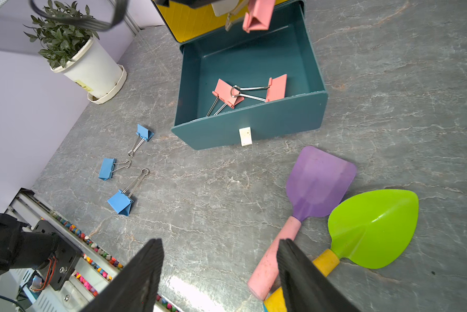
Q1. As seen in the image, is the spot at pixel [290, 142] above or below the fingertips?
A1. above

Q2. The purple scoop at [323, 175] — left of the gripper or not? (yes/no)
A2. no

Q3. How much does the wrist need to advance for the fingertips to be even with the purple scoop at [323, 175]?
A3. 15.0 centimetres

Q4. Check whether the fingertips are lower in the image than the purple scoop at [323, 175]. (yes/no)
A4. yes

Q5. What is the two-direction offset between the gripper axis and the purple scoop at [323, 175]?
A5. 14.9 centimetres right, 5.6 centimetres down

